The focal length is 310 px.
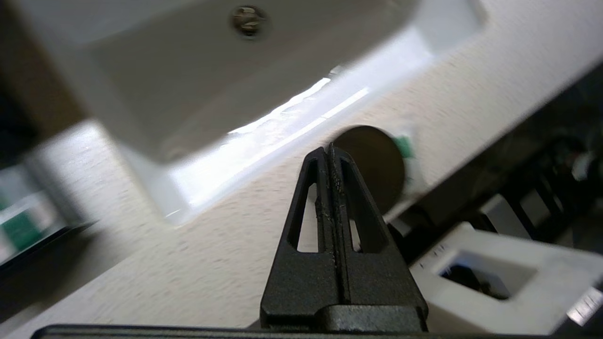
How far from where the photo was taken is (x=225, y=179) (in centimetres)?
44.3

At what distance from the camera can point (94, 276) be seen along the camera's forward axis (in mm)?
297

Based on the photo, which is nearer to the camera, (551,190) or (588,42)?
(588,42)

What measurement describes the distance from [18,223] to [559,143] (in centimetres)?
81.6

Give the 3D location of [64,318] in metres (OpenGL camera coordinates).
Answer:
(-0.224, -0.137, -0.289)

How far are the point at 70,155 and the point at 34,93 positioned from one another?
72 mm

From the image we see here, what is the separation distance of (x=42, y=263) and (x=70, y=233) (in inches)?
2.05

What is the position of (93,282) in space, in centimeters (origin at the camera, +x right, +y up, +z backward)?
(-20.2, -10.5, -29.6)

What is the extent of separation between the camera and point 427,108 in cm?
38.7

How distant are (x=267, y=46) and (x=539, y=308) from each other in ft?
1.61

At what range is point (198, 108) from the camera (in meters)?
0.46

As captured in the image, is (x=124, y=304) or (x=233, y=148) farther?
(x=233, y=148)

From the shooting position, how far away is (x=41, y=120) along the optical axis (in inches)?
11.85

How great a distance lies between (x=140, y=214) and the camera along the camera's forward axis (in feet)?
1.02

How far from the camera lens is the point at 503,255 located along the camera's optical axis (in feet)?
1.35

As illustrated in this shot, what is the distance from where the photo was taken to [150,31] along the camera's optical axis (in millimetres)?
437

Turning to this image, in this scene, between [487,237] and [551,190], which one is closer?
[487,237]

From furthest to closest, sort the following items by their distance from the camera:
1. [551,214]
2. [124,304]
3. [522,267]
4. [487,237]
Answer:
[551,214], [487,237], [522,267], [124,304]

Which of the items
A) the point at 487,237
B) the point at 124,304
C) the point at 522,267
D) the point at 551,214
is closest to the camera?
the point at 124,304

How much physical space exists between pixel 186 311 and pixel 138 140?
23.4 centimetres

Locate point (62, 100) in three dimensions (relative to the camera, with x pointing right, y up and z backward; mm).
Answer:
(-241, 74, -306)

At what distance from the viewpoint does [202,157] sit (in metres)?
0.45

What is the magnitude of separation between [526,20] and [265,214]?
452 mm
